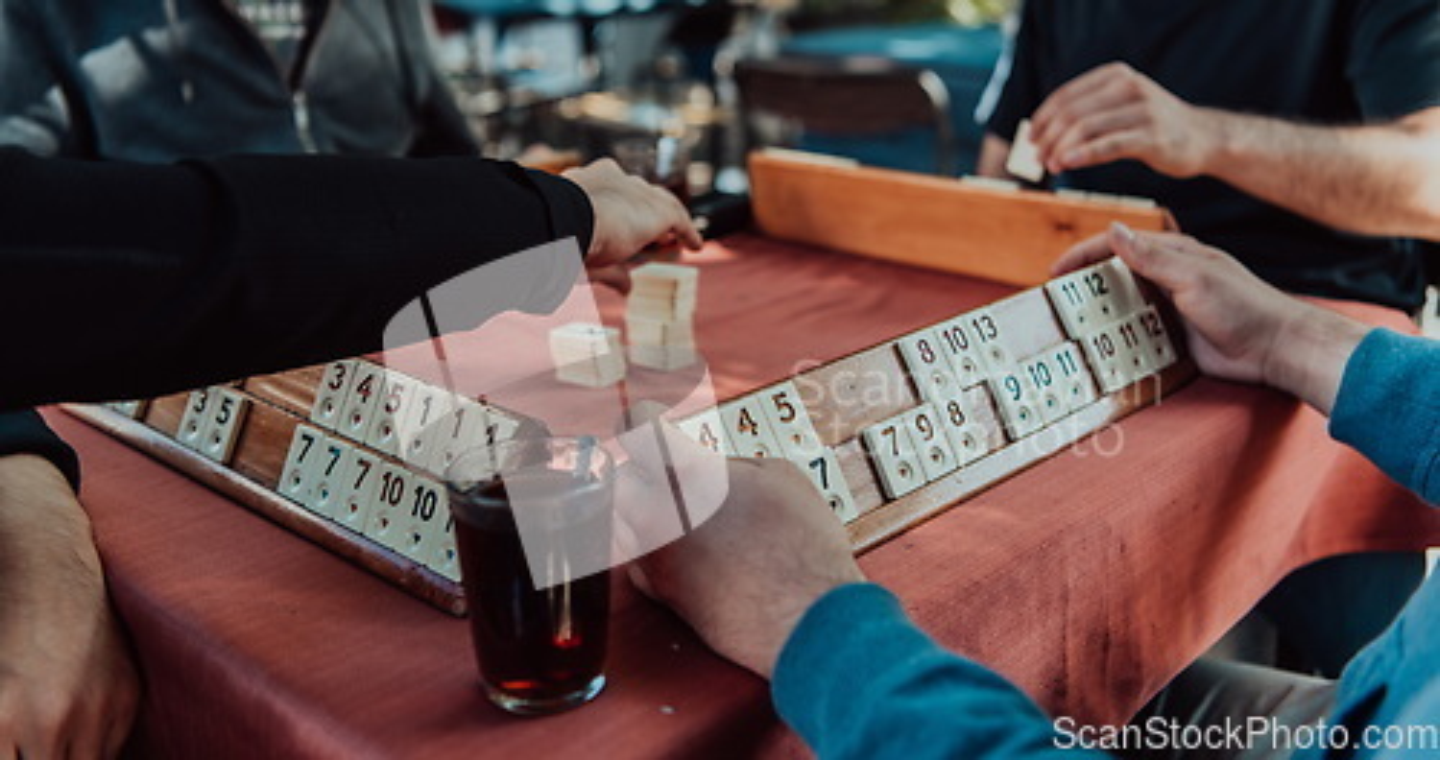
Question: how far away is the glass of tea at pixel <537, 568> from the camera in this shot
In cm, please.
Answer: Roughly 74.2 centimeters.

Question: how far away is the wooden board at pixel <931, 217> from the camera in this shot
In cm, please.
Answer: Roughly 127.8 centimeters.

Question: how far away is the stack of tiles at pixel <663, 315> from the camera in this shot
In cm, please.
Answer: Roughly 105.5 centimeters.

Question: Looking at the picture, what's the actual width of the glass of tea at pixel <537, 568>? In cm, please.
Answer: The glass of tea at pixel <537, 568>: about 6.1 centimeters.

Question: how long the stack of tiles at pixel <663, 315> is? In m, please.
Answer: Roughly 0.061 meters at its longest.

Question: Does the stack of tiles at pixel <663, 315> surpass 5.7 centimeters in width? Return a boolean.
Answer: False

